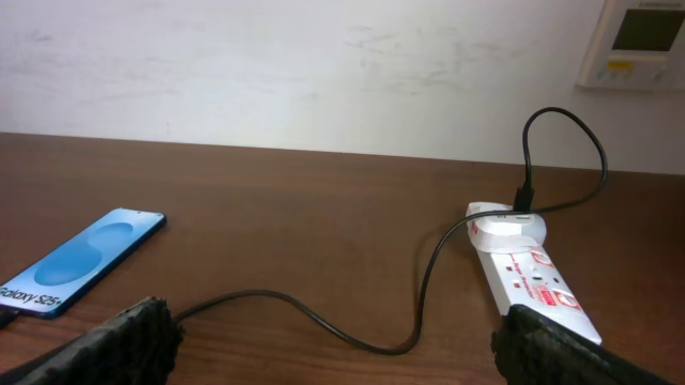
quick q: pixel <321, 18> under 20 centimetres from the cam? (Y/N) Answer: N
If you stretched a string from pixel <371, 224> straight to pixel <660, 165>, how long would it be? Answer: 545 millimetres
